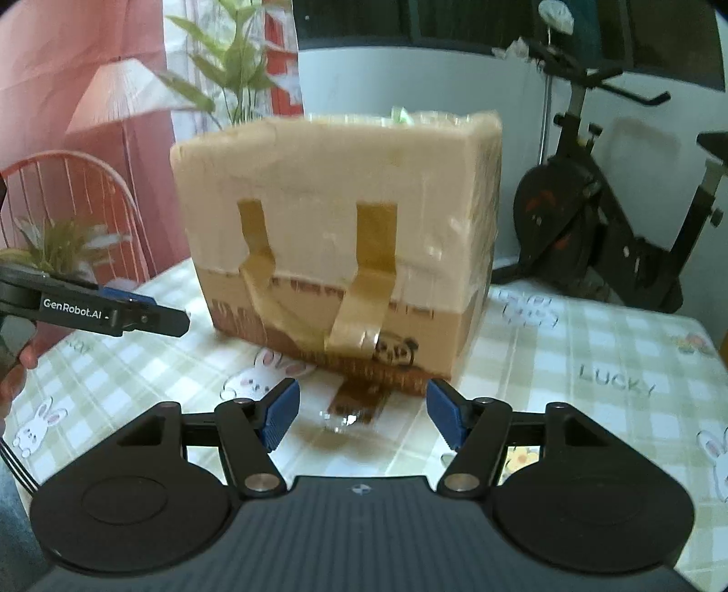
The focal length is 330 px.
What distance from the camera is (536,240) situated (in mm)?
1266

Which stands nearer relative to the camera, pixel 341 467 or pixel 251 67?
pixel 341 467

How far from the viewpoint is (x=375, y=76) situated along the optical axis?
1042 mm

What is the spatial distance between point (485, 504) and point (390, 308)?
0.198 meters

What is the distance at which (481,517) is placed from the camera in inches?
1.76

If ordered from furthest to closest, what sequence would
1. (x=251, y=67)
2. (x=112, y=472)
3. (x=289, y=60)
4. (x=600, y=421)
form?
(x=289, y=60)
(x=251, y=67)
(x=600, y=421)
(x=112, y=472)

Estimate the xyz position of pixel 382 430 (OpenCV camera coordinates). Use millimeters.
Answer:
(17, 105, 259)

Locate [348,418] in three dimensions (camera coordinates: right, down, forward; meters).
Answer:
(-0.011, 0.099, 0.271)

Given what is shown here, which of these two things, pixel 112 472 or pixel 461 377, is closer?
pixel 112 472

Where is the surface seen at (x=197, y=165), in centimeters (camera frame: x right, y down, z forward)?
(-14.9, -12.2, 26.5)

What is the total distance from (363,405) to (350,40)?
1313 millimetres

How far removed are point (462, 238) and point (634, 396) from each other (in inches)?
9.58

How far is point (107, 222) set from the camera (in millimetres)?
477

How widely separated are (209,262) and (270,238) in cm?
10.5

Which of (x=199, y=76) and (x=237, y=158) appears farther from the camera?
(x=199, y=76)

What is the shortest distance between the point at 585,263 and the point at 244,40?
1.307 metres

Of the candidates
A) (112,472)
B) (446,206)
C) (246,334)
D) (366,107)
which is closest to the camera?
(112,472)

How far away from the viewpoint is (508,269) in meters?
1.423

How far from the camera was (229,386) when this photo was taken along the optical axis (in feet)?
1.021

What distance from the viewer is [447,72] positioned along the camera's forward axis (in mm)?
1100

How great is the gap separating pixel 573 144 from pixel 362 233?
1175 mm

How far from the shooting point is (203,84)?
0.548 m

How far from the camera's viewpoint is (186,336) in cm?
38.9
